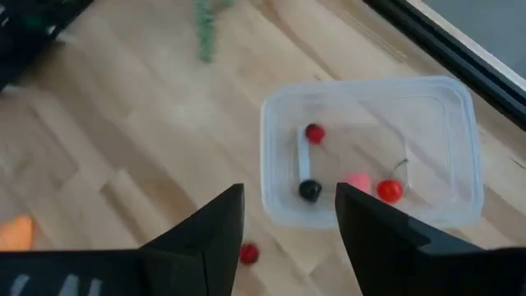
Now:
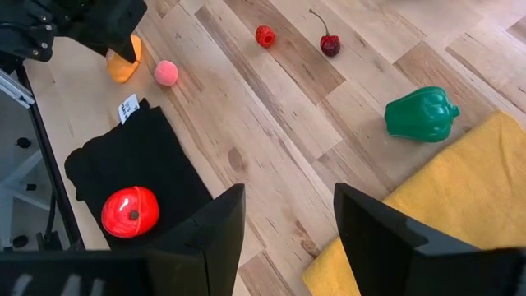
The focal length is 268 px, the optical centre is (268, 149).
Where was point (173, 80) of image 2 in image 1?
hidden
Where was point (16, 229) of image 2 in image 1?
out of view
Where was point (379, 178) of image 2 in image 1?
out of view
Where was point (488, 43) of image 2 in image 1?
hidden
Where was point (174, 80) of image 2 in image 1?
hidden
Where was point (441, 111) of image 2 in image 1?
out of view
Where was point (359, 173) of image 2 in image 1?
out of view
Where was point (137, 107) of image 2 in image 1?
out of view
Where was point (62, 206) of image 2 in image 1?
out of view
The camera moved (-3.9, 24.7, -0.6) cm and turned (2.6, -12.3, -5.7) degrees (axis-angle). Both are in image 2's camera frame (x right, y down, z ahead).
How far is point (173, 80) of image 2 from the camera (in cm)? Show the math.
Same point in image 1: hidden, so can't triangulate
Depth ≈ 35.8 cm
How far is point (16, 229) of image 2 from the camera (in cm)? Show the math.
Same point in image 1: out of view, so can't triangulate
Depth ≈ 159.3 cm
